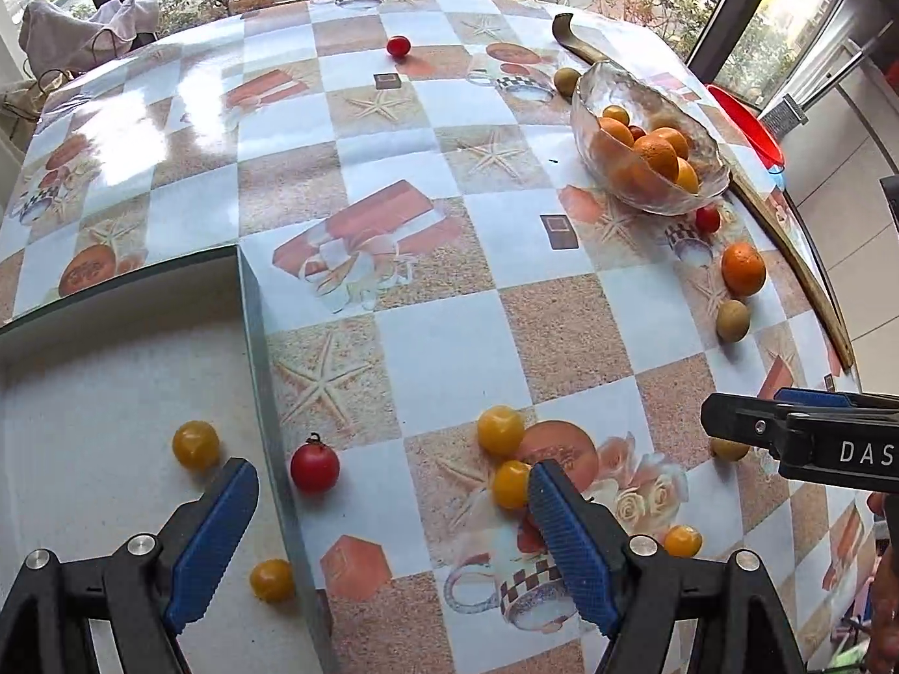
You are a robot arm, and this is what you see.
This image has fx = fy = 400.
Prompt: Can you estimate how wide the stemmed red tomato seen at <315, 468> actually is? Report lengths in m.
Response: about 0.022m

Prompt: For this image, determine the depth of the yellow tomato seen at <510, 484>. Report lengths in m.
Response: about 0.161m

